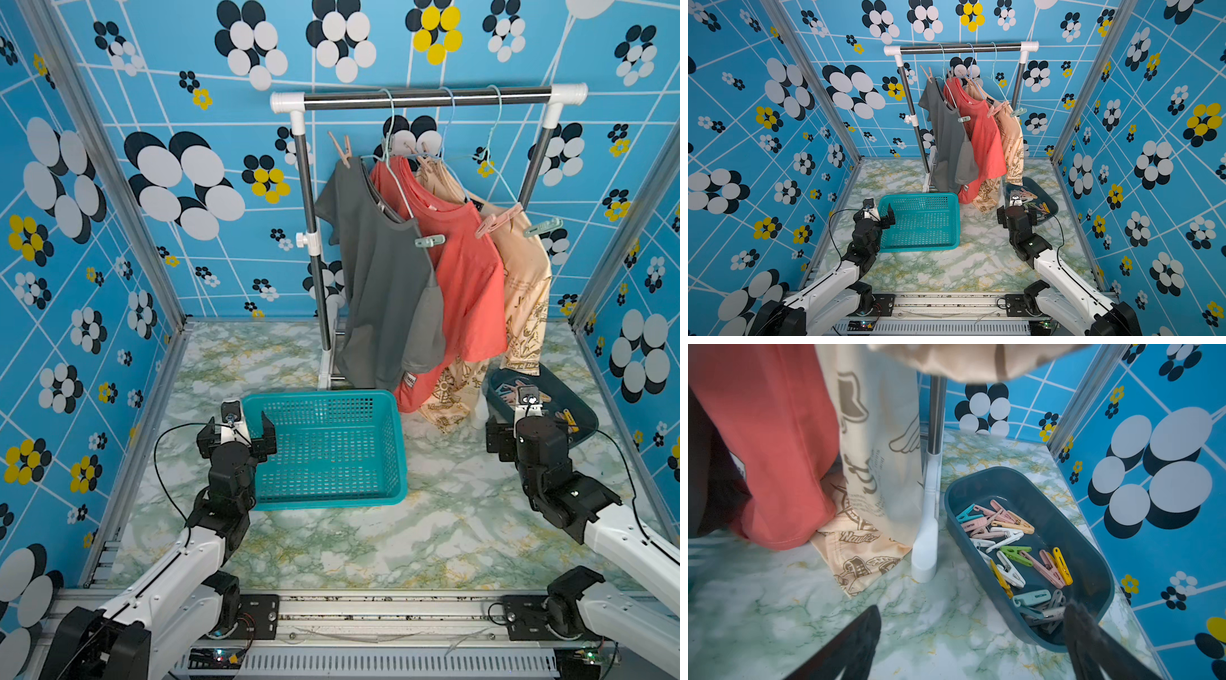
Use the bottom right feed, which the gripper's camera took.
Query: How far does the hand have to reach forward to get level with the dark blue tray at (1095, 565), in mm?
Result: 149 mm or so.
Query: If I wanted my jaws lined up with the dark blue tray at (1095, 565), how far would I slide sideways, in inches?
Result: 7.2 in right.
